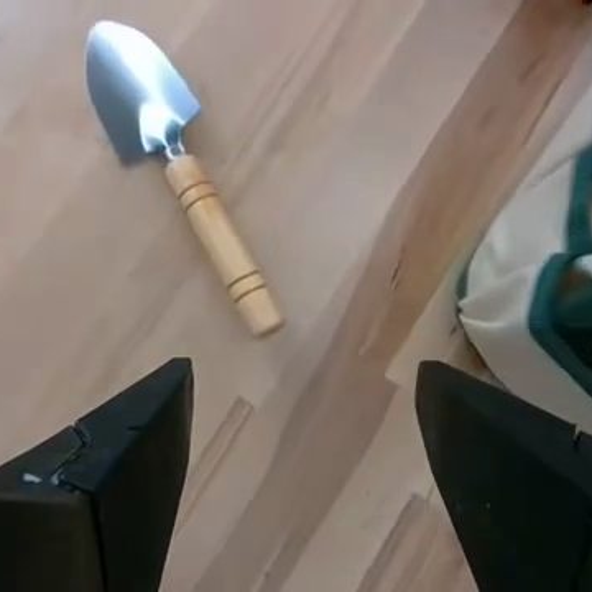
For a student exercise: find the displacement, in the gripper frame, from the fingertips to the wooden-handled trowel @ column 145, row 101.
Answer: 2.5 inches left, 2.3 inches up and 7.0 inches forward, relative to the hand.
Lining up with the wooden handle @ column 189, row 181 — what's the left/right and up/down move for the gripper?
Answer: Go 1.7 inches left and 0.9 inches up.
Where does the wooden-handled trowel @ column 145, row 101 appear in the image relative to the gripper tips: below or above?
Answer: In the image, the wooden-handled trowel @ column 145, row 101 is above the gripper tips.
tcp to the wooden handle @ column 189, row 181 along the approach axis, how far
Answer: That'd be 6.2 inches.
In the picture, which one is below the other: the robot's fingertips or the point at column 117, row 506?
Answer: In the picture, the point at column 117, row 506 is below the robot's fingertips.
